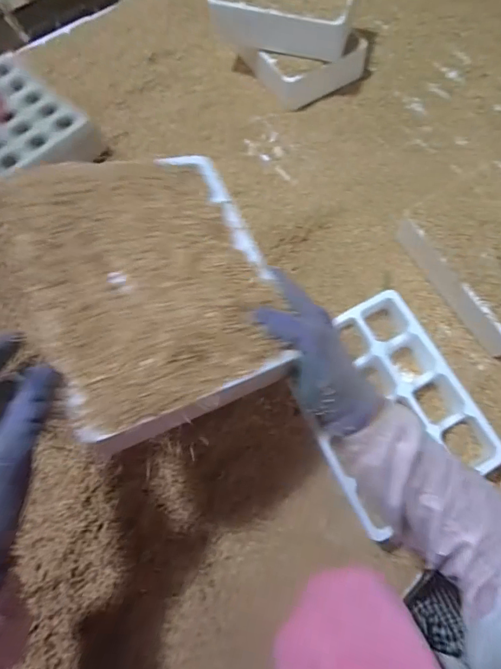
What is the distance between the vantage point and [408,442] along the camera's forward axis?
328 millimetres

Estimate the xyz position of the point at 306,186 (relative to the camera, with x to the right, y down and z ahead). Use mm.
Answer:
(101, -261, 673)

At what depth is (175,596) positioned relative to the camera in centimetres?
48.6

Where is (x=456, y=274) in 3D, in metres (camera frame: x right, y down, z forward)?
(0.285, -0.084, 0.516)

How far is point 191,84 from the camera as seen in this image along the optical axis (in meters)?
0.77

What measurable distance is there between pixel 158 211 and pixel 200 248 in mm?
55

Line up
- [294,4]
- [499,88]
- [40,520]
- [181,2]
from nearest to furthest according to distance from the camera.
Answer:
[40,520] → [294,4] → [499,88] → [181,2]

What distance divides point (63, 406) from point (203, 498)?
0.29 meters

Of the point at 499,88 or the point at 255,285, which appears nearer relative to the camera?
the point at 255,285

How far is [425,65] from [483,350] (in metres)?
0.61

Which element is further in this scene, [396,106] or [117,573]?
[396,106]

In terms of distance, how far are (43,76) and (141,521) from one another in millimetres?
840

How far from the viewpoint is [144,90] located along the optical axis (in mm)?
780

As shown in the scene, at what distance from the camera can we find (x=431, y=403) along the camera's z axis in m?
0.52

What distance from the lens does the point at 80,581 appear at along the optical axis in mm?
481

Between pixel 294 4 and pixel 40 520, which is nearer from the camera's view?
pixel 40 520

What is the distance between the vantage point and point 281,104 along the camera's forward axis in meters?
0.73

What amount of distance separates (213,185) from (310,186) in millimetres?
312

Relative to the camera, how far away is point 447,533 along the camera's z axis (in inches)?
12.85

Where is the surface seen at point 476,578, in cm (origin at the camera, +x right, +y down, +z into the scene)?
(18.1, 19.0, 32.1)

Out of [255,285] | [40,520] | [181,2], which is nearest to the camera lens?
[255,285]

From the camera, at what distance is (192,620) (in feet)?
1.57

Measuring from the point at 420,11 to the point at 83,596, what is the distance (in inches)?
45.44
